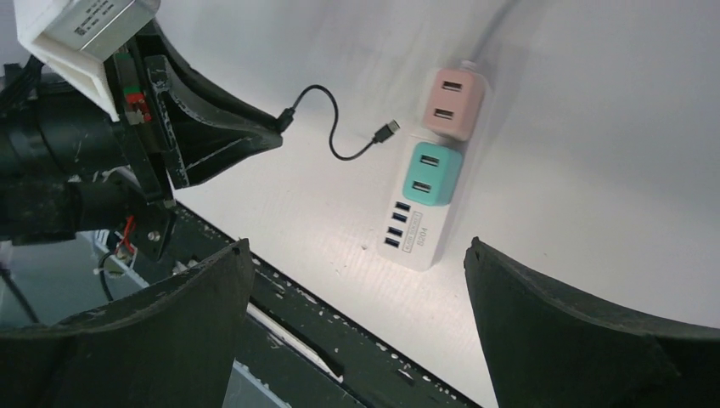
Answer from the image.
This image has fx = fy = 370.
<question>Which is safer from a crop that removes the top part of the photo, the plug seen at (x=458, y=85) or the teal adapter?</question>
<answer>the teal adapter</answer>
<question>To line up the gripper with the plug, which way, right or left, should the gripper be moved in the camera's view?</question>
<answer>right</answer>
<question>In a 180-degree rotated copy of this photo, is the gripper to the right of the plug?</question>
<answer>yes</answer>
